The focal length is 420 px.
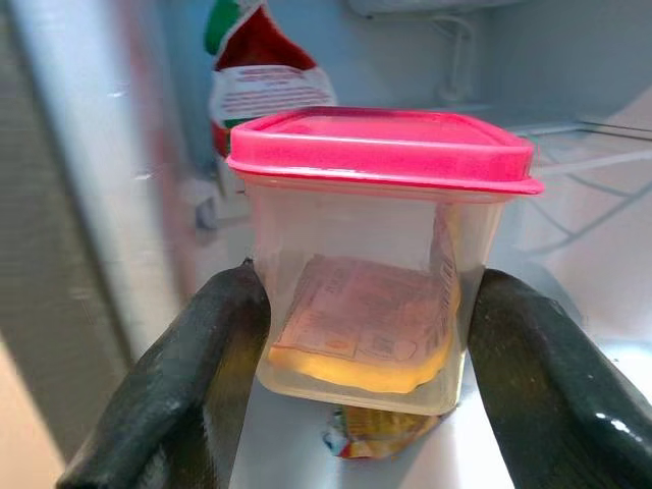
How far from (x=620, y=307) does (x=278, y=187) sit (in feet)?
1.306

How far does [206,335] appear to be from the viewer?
66 mm

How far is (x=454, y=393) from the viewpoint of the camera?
0.108m

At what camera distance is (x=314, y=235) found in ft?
0.300

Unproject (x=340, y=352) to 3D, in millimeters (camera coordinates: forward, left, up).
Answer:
(108, -3, -28)

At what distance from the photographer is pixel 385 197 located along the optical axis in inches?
3.19

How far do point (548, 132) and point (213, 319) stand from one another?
14.71 inches

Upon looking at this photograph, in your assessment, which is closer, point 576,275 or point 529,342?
point 529,342

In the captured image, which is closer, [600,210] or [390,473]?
[390,473]

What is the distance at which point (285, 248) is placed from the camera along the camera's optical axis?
0.094 meters

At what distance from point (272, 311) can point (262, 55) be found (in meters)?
0.155

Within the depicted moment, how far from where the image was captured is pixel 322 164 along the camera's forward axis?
0.077 metres

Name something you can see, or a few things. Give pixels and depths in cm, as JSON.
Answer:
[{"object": "pink lid", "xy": [379, 153], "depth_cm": 7.5}]

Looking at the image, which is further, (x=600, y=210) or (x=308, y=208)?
(x=600, y=210)

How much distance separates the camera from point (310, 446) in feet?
0.997

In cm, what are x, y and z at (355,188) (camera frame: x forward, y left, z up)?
(8.1, -0.5, 1.1)

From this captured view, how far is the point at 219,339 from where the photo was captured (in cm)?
6.7

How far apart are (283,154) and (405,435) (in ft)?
0.844
